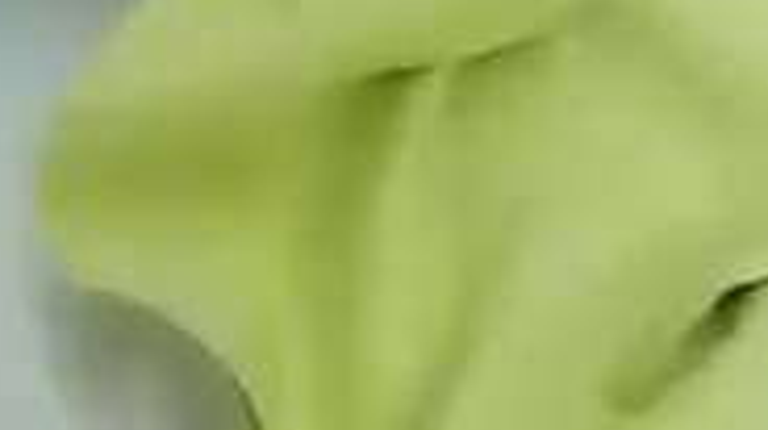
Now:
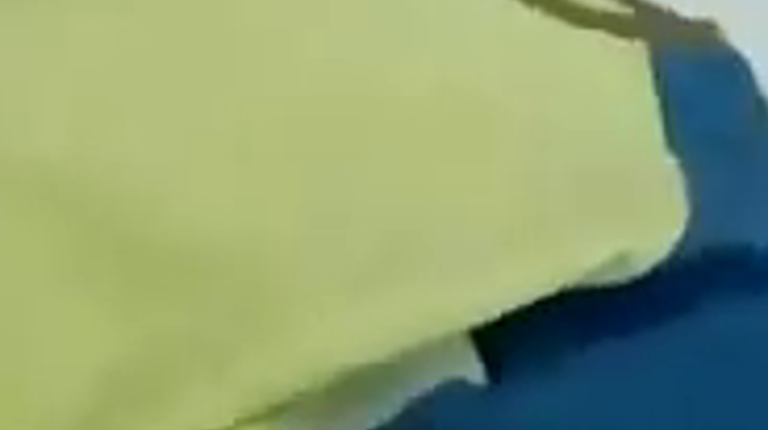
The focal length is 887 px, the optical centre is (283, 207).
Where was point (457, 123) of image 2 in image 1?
out of view
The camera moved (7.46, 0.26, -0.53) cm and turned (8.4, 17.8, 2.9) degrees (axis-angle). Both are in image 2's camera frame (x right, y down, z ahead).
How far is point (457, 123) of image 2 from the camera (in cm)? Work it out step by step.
Same point in image 1: out of view, so can't triangulate
Depth ≈ 26.6 cm
